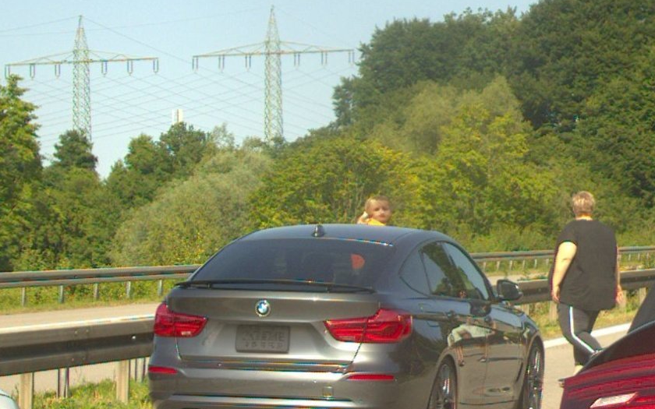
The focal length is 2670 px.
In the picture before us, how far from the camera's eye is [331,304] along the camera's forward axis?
1621 centimetres

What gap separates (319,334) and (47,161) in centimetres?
6002

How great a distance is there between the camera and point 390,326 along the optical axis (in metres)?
16.2

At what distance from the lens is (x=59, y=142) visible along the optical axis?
74.1 meters

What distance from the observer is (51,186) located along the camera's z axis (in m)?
75.2

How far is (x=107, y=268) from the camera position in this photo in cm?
5628

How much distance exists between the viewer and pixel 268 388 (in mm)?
16159

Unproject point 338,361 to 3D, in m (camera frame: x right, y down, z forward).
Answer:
(0.07, 0.94, 16.10)

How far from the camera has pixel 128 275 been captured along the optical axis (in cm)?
5734

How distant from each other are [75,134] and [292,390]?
58.5m

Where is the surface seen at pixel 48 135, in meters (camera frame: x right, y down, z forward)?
(-7.69, -1.87, 73.99)

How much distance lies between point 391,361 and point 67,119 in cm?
5868

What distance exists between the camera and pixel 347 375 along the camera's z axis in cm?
1630

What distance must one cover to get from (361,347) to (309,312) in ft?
1.27

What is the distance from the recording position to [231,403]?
1631 cm

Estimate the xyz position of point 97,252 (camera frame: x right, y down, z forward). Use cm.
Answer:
(-552, 116, 6424)
